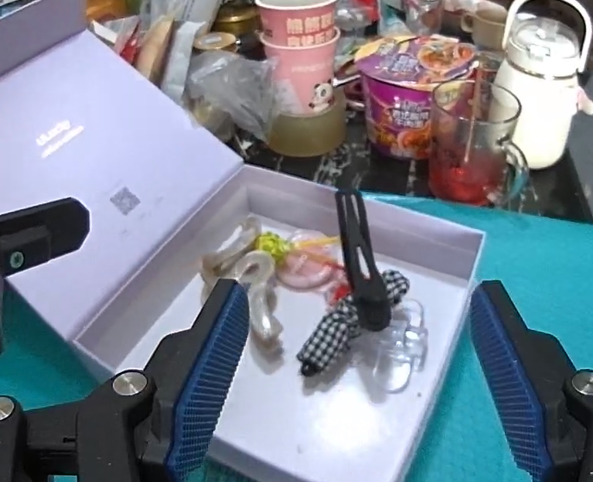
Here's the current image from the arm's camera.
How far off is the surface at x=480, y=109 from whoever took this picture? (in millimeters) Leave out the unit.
416
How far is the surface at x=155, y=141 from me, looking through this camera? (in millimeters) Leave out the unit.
373
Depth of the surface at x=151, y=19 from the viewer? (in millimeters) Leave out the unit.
555
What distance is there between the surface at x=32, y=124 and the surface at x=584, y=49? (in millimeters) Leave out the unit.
505
